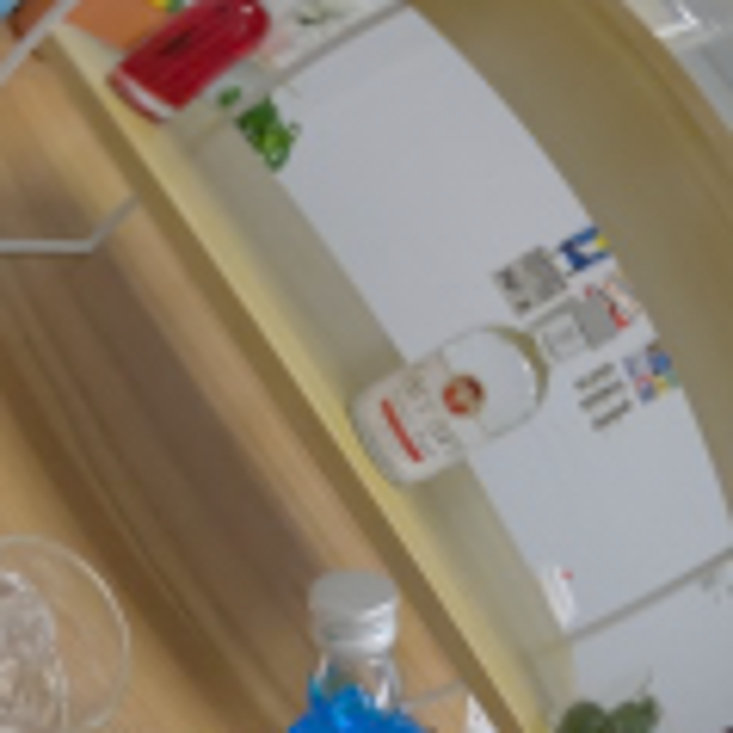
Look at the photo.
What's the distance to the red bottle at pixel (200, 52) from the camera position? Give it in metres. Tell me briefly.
The camera sees the red bottle at pixel (200, 52) at a depth of 0.183 m.
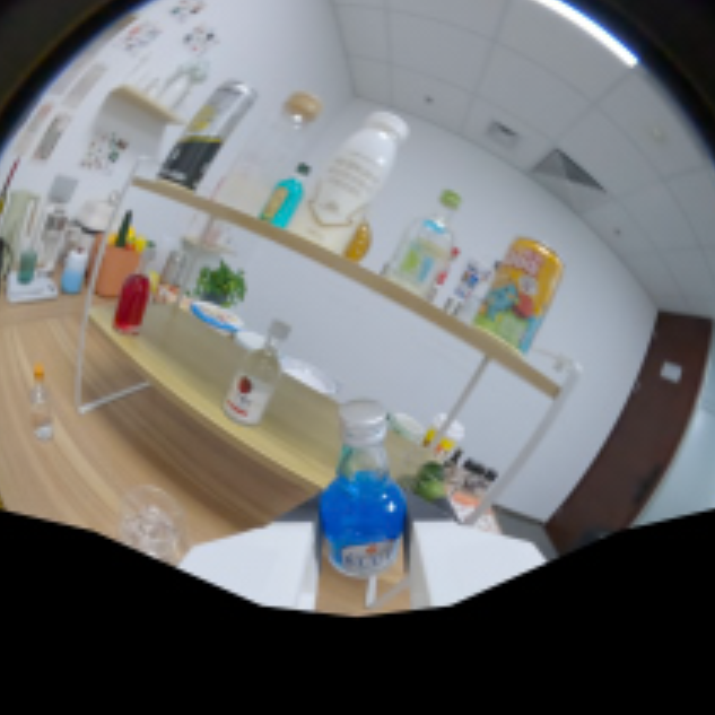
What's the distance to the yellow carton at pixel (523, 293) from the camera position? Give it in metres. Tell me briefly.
The camera sees the yellow carton at pixel (523, 293) at a depth of 0.197 m.
